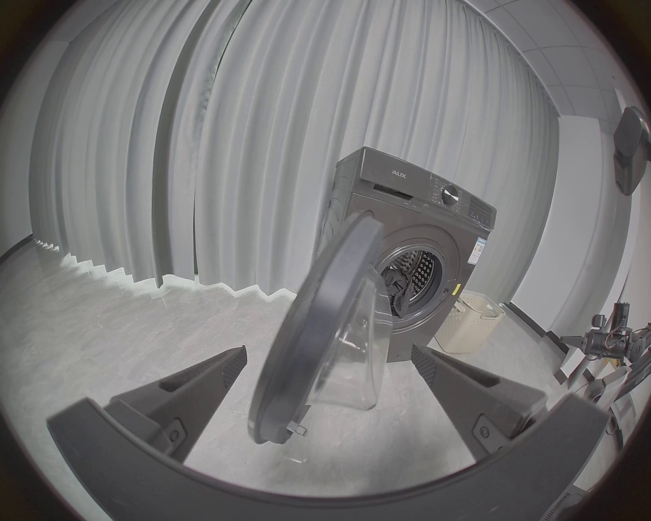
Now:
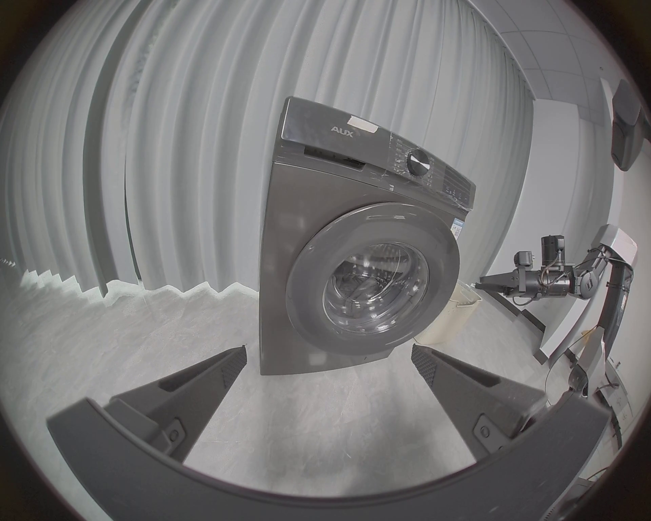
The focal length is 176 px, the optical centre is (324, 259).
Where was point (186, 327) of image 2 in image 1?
[241, 317]
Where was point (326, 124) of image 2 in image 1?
[388, 168]
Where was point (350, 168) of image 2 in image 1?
[402, 200]
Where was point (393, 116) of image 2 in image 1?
[430, 147]
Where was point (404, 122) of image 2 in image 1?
[439, 152]
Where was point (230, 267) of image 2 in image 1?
[281, 273]
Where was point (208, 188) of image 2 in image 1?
[273, 201]
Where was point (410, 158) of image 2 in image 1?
[444, 191]
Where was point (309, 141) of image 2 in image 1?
[378, 180]
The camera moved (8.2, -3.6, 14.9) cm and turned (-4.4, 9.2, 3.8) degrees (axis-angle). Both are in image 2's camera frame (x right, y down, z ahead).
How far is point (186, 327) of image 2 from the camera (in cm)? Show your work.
In image 1: (241, 317)
Lens distortion: too large to triangulate
Depth by eye: about 67.4 cm
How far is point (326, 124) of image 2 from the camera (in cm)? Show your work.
In image 1: (388, 168)
Lens distortion: too large to triangulate
Depth by eye: about 26.2 cm
